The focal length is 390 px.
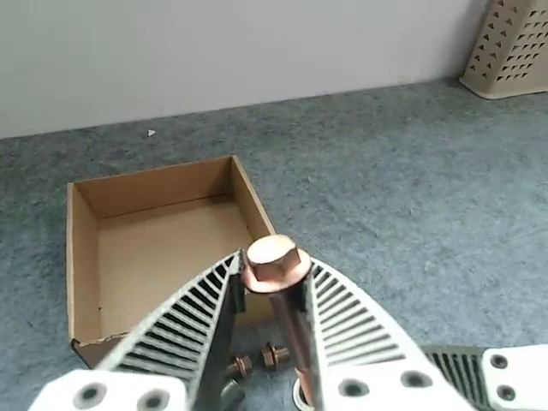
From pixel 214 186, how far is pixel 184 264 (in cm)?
8.9

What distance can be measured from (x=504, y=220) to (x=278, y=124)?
11.12 inches

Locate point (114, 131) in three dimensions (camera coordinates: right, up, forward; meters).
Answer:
(-0.191, 0.088, 0.464)

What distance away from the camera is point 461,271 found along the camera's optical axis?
36.1cm

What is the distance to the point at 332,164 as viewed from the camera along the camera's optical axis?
0.454 m

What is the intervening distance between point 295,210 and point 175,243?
0.410 feet

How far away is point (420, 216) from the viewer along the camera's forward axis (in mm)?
406

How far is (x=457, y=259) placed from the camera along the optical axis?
37.0 centimetres

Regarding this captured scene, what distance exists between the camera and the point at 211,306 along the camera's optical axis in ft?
0.348

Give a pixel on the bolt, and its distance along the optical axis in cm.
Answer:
[275, 262], 11.4 cm

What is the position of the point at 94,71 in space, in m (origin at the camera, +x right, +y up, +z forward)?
(-0.196, 0.146, 0.425)

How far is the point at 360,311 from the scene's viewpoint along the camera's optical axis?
0.096m

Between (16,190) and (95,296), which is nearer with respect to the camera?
(95,296)

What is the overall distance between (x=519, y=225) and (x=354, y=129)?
0.218 metres

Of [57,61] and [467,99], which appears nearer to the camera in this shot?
[57,61]

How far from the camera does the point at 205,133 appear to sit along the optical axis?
0.477 meters

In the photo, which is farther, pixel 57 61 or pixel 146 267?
pixel 57 61

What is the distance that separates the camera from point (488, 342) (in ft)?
1.029
